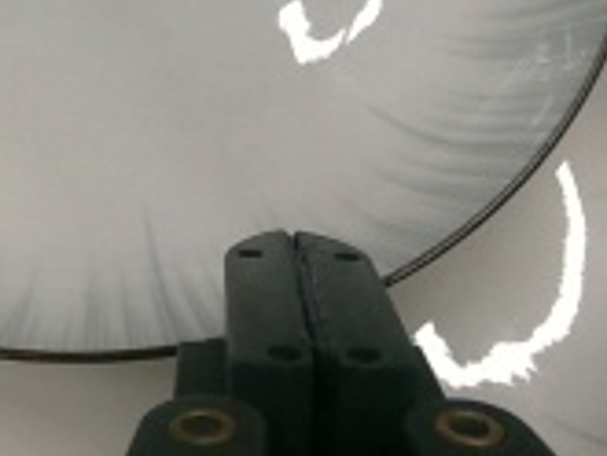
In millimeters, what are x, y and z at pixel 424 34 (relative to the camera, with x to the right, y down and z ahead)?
(23, -37, 161)

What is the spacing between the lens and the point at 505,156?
0.478 ft

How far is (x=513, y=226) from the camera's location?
0.148 m

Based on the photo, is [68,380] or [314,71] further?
[314,71]

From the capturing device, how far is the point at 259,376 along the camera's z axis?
0.076 m

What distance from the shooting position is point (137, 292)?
0.130m

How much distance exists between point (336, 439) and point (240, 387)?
0.40 inches

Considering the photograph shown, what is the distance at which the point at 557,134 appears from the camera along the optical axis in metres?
0.144

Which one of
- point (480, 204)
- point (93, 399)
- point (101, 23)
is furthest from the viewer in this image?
point (101, 23)

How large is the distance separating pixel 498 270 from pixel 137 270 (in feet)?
0.209

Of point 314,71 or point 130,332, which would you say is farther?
point 314,71

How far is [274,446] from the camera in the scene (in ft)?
0.249

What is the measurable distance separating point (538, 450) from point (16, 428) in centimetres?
8.8

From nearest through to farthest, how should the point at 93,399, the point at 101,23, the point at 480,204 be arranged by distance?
the point at 93,399
the point at 480,204
the point at 101,23

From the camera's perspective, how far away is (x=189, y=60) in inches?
6.39

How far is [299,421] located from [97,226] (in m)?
0.075

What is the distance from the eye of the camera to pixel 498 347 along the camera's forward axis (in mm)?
139

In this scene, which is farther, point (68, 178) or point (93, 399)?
point (68, 178)

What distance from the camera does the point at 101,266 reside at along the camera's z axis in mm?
133

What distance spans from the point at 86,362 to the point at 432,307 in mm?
58

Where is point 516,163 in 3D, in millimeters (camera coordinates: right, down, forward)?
(37, -11, 146)

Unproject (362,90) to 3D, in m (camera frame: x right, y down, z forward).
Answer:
(0.011, -0.027, 0.159)
